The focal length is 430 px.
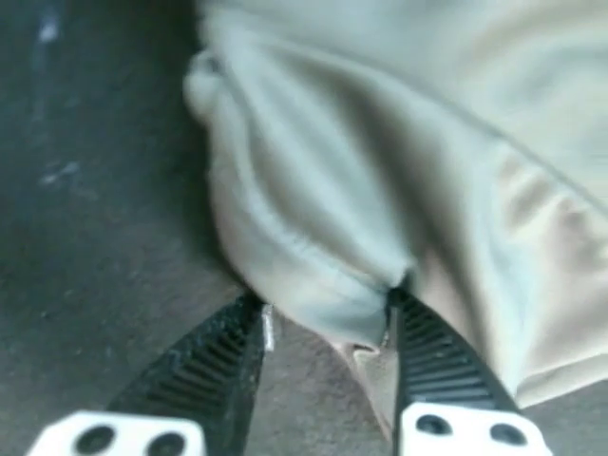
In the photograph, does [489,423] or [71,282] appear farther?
[71,282]

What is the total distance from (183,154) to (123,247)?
0.030 meters

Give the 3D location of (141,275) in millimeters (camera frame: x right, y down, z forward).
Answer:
(-45, 12, 113)

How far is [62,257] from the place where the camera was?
111mm

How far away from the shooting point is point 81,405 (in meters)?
0.138

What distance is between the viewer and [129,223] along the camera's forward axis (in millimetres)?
106

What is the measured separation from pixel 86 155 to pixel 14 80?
2.0 centimetres

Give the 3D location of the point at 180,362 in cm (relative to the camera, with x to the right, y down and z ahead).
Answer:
(-2.9, 2.9, 9.2)

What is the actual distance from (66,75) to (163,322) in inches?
2.63

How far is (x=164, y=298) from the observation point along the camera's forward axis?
0.383 feet

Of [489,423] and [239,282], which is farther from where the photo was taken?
[239,282]

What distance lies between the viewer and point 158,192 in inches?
4.02

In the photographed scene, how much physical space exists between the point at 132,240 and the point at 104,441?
50 mm

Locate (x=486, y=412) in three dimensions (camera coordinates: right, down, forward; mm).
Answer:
(32, 34, 80)

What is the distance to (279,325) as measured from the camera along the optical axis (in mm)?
122

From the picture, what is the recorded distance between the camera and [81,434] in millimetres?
72

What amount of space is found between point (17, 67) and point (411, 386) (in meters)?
0.104

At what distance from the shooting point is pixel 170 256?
0.362 ft

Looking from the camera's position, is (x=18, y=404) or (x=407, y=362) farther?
(x=18, y=404)

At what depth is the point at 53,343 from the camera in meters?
0.125
